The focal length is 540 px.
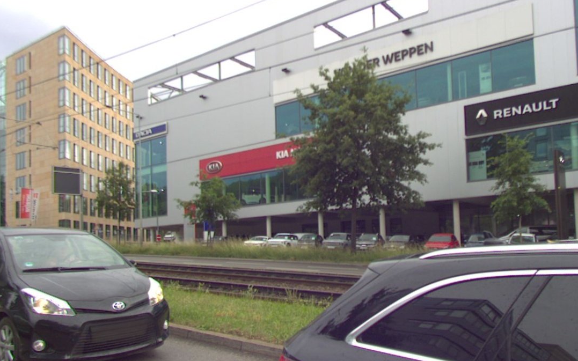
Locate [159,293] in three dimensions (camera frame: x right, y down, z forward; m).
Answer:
(-1.49, 1.28, 6.19)

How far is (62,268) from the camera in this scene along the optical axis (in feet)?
19.5

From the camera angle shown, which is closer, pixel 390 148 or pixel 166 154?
pixel 390 148

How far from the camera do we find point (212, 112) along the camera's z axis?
178 ft

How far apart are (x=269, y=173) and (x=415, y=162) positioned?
2087cm

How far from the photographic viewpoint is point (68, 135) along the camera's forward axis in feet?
242

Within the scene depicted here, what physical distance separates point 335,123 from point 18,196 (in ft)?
215

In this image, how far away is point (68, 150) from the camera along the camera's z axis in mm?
73662

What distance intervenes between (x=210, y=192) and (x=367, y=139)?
549 inches

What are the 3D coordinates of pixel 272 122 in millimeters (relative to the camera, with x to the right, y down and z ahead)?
(-1455, -5029, 48588)

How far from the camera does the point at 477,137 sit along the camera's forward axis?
35.7 m

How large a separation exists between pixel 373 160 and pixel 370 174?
603 centimetres

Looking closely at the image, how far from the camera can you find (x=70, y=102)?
74.8 metres

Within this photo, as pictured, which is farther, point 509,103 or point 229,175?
point 229,175

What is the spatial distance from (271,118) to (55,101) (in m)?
39.9

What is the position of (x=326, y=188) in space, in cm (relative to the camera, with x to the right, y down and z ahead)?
(211, 45, 3003)

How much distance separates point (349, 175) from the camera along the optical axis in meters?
30.4

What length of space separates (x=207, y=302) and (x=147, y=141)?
53729 mm

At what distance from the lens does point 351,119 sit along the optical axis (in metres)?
27.5

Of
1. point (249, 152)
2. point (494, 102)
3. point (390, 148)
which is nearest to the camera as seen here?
point (390, 148)

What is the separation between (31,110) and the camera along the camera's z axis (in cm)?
7854

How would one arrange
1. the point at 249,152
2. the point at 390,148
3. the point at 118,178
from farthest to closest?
the point at 249,152, the point at 118,178, the point at 390,148

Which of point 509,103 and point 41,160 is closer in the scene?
point 509,103
